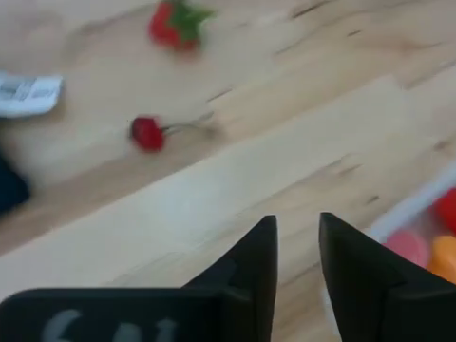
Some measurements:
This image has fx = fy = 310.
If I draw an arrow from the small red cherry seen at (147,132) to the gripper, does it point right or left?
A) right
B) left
A) right
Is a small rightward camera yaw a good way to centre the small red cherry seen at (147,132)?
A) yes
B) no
B) no
